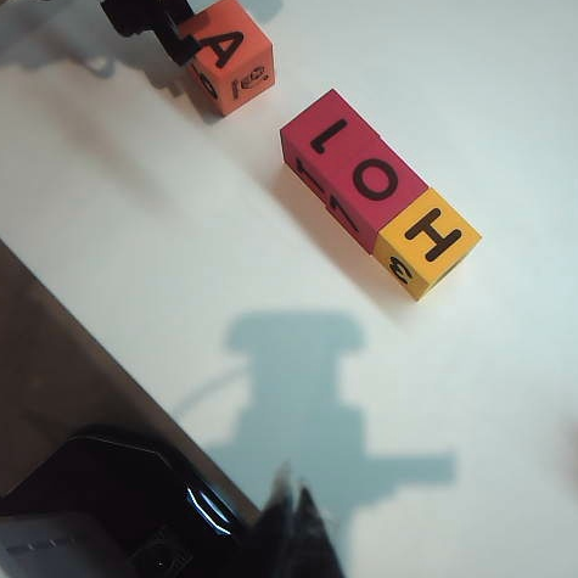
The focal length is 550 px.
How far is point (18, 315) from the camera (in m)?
1.143
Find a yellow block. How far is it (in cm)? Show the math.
Location: (427, 237)
Opposite edges: (393, 272), (455, 211)
Span in the image = √((455 - 393)² + (272 - 211)²) = 87 px
True span ≈ 6.0 cm
Distance = focal length · true span / span in the image = 550 · 6.0 / 87 = 37.9 cm
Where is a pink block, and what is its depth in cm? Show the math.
Location: (327, 134)
Opposite edges: (298, 114), (347, 165)
Span in the image = √((347 - 298)² + (165 - 114)²) = 71 px
True span ≈ 4.8 cm
Distance = focal length · true span / span in the image = 550 · 4.8 / 71 = 37.2 cm
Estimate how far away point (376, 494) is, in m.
0.372
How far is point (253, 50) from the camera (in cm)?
39.0
